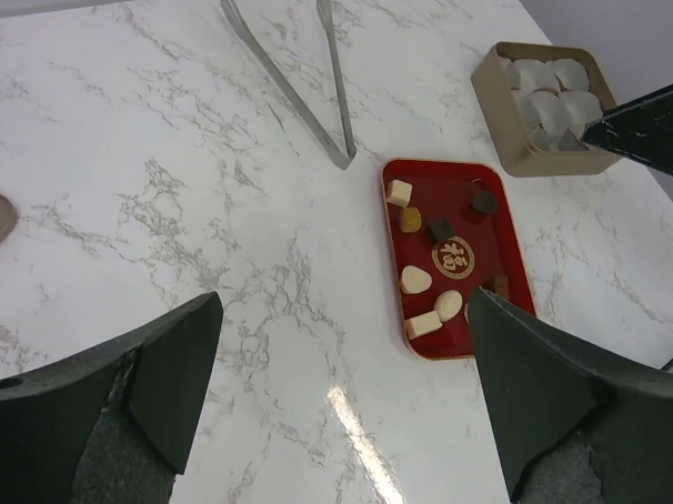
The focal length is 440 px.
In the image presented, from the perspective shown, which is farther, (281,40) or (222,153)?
(281,40)

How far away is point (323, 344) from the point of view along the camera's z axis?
1.432 ft

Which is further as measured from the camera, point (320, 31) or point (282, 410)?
point (320, 31)

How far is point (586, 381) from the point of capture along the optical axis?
75 millimetres

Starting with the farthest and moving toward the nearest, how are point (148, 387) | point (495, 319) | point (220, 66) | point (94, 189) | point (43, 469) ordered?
point (220, 66)
point (94, 189)
point (495, 319)
point (148, 387)
point (43, 469)

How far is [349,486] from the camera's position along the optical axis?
0.40 meters

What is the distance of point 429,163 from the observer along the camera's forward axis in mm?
529

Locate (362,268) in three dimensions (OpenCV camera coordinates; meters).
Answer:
(0.029, 0.018, 0.478)

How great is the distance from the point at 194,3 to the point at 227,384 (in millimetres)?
472

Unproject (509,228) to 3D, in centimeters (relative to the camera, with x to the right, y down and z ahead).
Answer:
(21.2, -2.9, 52.8)

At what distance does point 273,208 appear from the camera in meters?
0.48

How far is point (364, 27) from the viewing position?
616mm

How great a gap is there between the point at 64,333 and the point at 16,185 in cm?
15.5

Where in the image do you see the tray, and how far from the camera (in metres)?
(502, 241), 0.533 metres

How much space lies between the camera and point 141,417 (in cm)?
9.3

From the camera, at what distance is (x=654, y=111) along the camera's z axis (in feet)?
0.83

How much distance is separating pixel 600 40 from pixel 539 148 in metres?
0.28

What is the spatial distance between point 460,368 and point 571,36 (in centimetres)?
63.1
